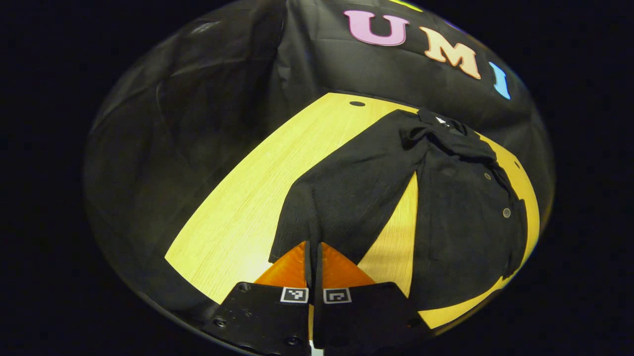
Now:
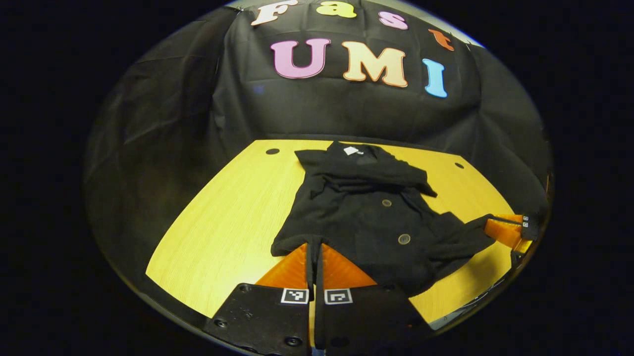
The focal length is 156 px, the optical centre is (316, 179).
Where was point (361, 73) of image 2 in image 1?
[441, 55]
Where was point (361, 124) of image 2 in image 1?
[435, 100]
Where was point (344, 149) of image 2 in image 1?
[436, 117]
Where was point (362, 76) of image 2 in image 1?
[442, 58]
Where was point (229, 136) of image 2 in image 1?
[293, 88]
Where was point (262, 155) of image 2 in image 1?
[347, 105]
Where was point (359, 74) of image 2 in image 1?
[439, 56]
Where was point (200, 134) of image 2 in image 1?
[263, 81]
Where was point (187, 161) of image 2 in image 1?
[246, 108]
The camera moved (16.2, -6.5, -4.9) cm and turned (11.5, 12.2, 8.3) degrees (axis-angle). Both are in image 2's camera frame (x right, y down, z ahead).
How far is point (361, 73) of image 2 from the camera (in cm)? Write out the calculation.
Match in image 1: (441, 55)
Lens distortion: too large to triangulate
Depth by eye ≈ 56.1 cm
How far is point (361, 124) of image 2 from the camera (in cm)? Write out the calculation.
Match in image 1: (435, 100)
Lens distortion: too large to triangulate
Depth by eye ≈ 73.1 cm
